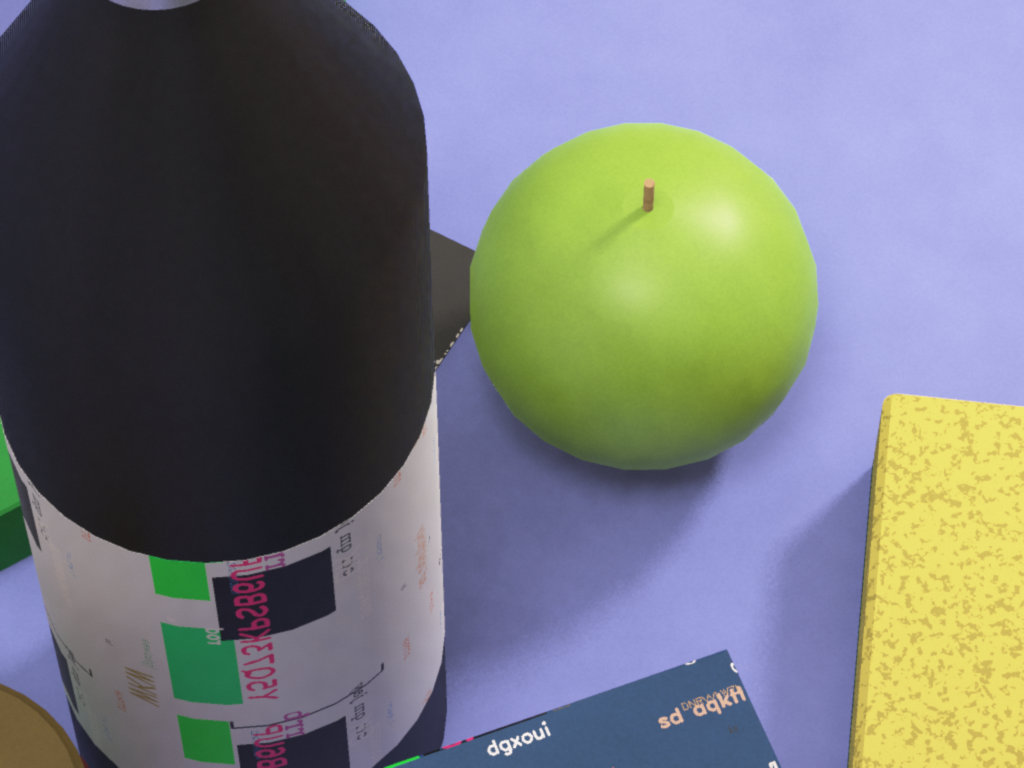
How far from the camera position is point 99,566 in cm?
73.4

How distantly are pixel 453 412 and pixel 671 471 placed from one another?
2.22 inches

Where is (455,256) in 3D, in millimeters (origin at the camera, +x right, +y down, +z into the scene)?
(-14, -32, 940)

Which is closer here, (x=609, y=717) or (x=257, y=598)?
(x=609, y=717)

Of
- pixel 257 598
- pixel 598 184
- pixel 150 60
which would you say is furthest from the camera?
pixel 598 184

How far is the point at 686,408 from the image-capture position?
2.815ft

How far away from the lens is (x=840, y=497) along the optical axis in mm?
905

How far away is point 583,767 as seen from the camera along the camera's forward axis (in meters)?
0.635

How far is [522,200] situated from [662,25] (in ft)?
0.413

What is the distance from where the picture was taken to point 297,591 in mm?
737

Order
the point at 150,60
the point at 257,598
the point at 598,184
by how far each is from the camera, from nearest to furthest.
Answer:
the point at 150,60 < the point at 257,598 < the point at 598,184

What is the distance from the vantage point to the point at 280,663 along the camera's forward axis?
2.496 ft

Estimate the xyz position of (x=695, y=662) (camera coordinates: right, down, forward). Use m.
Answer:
(0.032, 0.049, 0.646)

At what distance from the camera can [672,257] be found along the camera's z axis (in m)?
0.851

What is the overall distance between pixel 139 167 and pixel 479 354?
0.849 ft

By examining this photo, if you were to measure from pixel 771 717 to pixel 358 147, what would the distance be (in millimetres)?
266

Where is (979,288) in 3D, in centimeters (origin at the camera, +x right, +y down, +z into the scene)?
(11.8, -2.4, 93.6)

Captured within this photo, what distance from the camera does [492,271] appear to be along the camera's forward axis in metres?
0.869

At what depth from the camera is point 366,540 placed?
0.738 m

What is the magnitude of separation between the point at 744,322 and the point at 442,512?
0.097 m

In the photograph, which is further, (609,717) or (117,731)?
(117,731)

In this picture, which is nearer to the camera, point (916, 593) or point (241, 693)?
point (241, 693)

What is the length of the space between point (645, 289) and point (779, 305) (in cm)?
3.4
